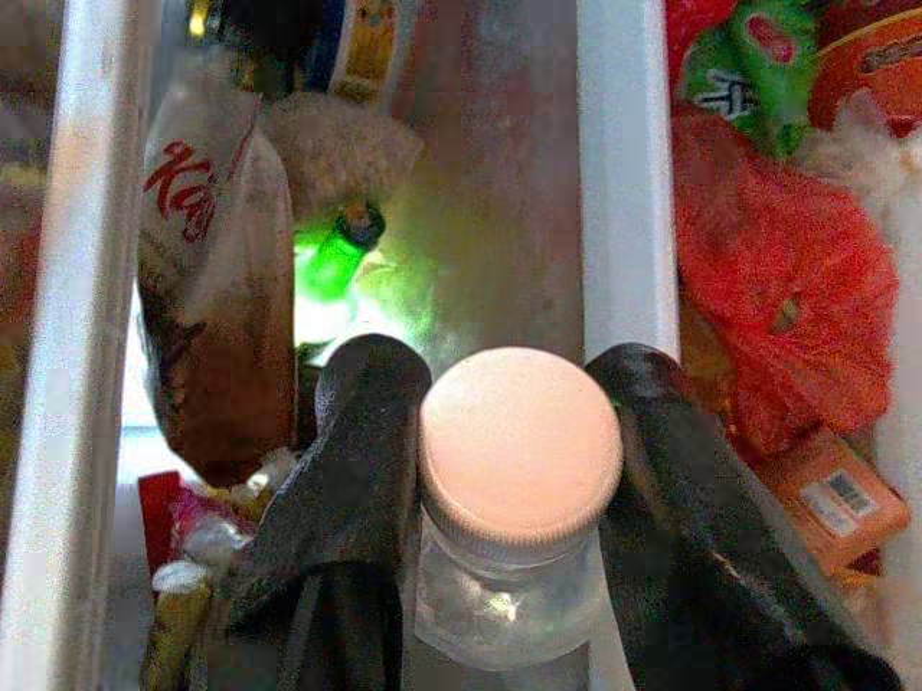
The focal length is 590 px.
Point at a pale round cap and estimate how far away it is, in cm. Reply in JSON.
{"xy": [520, 445], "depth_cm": 7.6}
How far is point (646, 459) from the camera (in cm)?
7.1
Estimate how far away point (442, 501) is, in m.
0.073
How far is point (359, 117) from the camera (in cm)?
38.4
